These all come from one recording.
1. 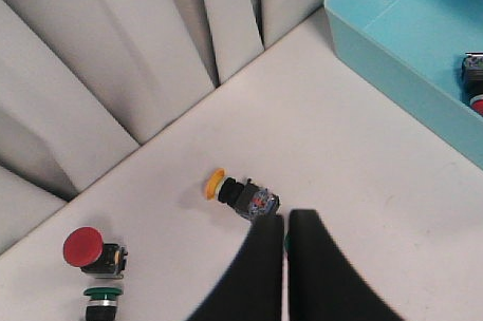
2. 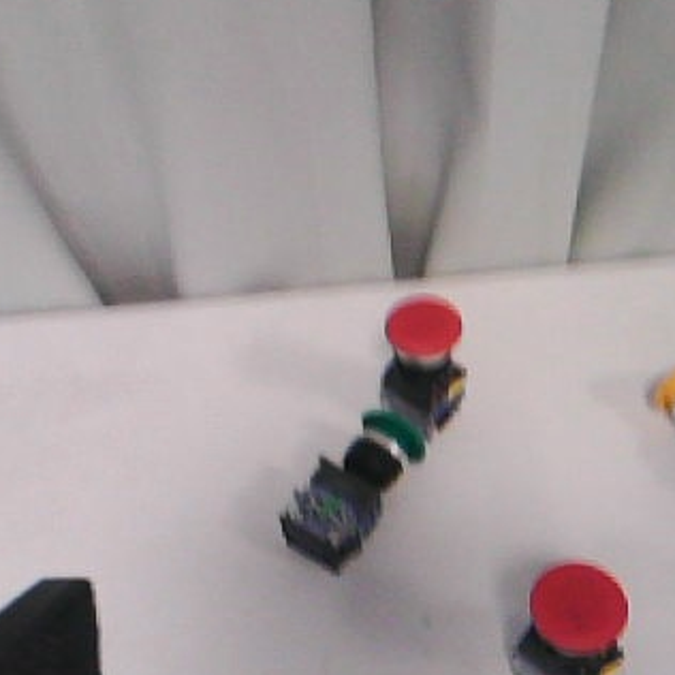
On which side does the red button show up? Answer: right
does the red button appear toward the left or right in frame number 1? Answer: left
